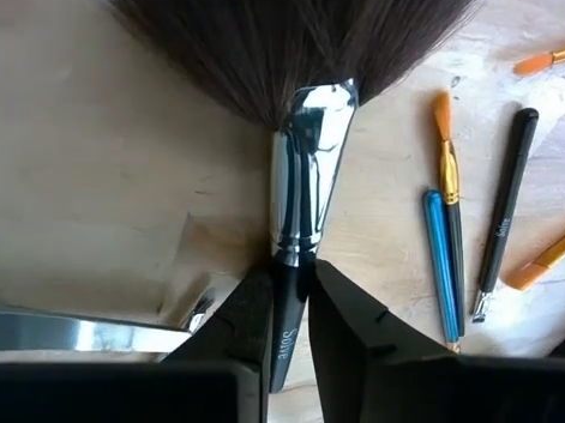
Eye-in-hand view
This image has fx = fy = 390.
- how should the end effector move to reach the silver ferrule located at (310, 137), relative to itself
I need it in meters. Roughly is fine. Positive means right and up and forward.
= (0.00, 0.04, -0.02)
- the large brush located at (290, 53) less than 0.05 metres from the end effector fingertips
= no
